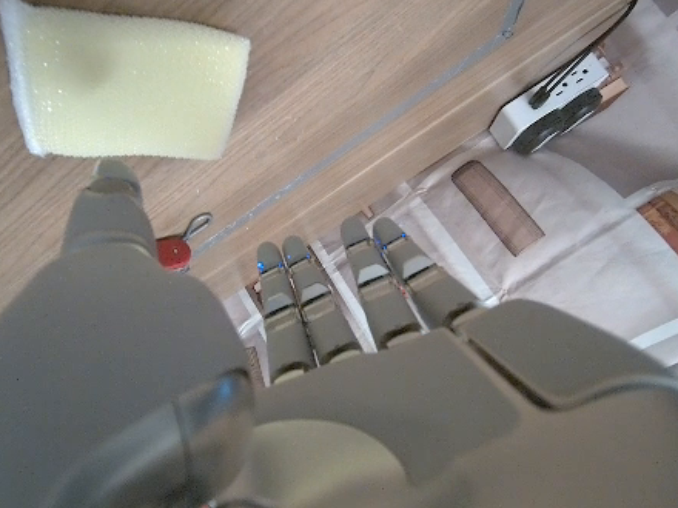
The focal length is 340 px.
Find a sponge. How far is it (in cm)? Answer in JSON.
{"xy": [127, 82], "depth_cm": 17.1}
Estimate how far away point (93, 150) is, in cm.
19.2
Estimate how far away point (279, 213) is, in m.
0.445
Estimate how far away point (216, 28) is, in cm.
18.0
